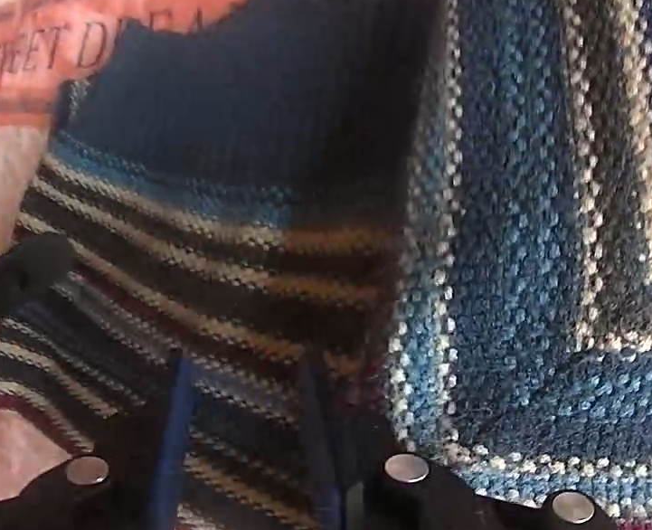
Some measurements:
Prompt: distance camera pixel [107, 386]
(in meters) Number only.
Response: 0.28

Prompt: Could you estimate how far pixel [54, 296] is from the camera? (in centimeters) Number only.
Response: 31

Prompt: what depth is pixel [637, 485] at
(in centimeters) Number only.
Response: 11

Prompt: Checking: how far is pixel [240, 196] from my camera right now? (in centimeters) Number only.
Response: 24

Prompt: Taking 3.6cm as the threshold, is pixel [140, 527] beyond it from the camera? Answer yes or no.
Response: Yes

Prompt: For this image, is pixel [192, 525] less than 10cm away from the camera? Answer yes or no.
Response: No

